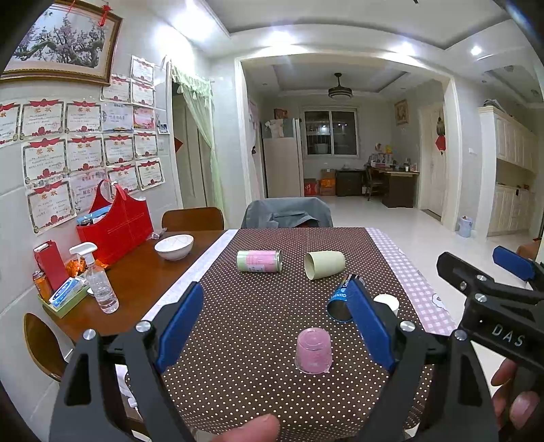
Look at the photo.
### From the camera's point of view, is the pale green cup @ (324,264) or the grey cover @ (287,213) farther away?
the grey cover

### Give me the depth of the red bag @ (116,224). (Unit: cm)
approximately 76.2 cm

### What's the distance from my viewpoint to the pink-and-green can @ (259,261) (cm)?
approximately 60.9 cm

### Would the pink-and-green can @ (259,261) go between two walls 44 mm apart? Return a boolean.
false

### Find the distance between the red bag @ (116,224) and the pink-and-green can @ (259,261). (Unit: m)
approximately 0.705 m

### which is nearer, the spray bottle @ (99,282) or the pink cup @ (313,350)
the pink cup

